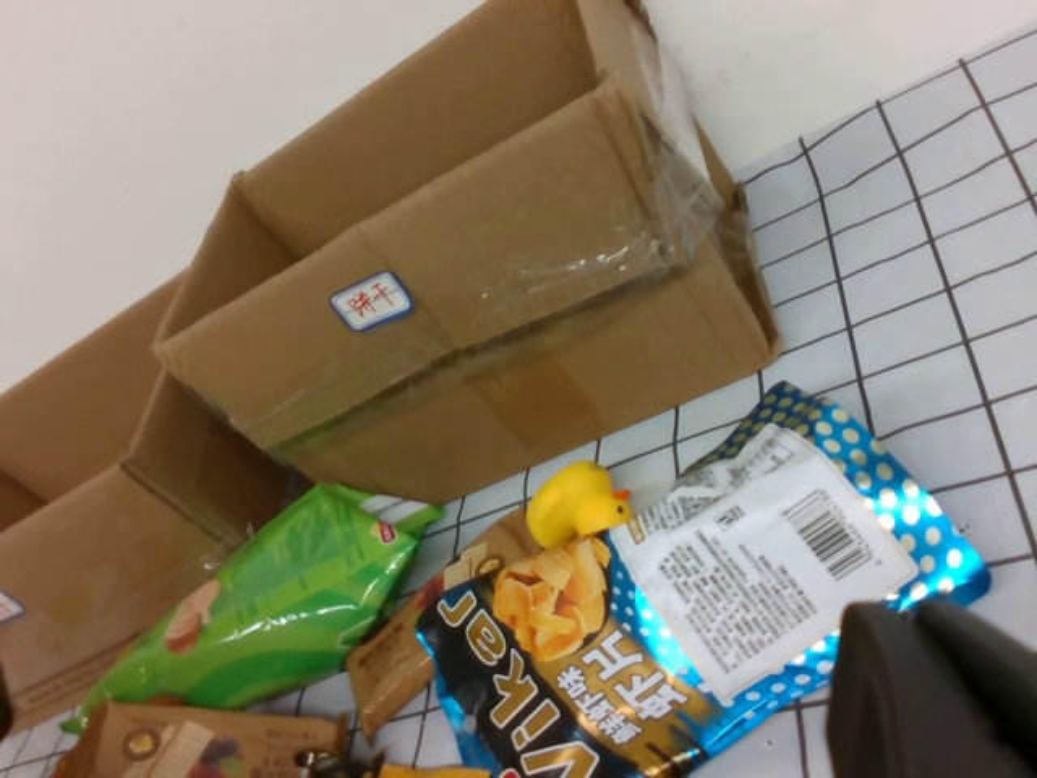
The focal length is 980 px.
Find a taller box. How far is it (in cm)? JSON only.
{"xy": [491, 268], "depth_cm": 46.2}
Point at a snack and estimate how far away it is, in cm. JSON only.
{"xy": [632, 676], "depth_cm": 39.8}
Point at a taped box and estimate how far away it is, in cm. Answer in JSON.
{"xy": [127, 487], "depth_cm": 54.7}
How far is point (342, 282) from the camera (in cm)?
47.2
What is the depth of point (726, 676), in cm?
38.2
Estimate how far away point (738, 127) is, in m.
0.629
